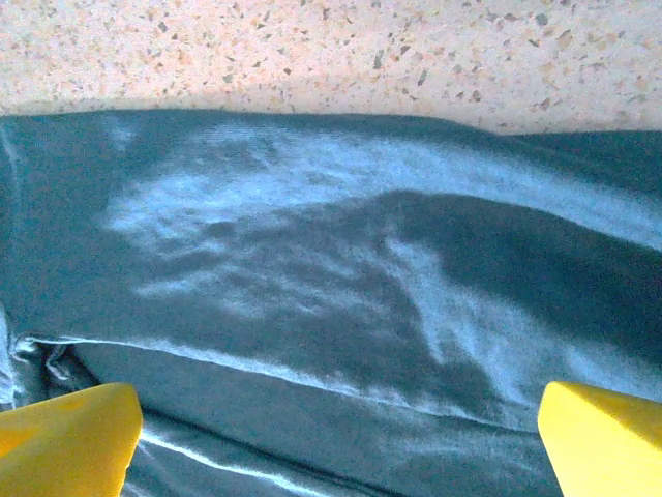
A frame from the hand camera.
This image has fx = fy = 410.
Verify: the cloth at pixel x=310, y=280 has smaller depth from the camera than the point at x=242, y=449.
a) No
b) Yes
b
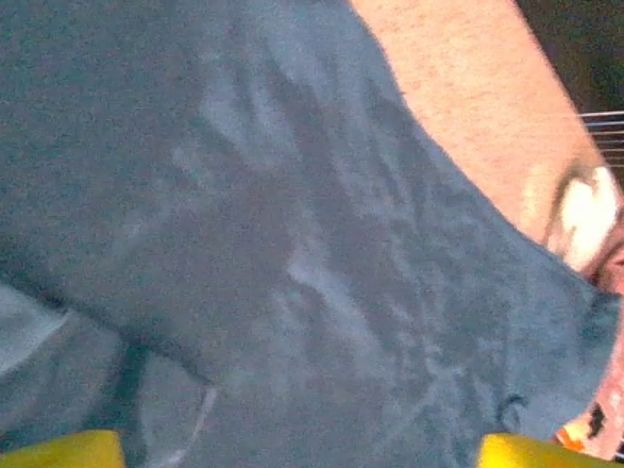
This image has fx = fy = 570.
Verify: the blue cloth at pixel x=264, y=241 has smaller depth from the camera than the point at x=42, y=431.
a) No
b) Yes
a
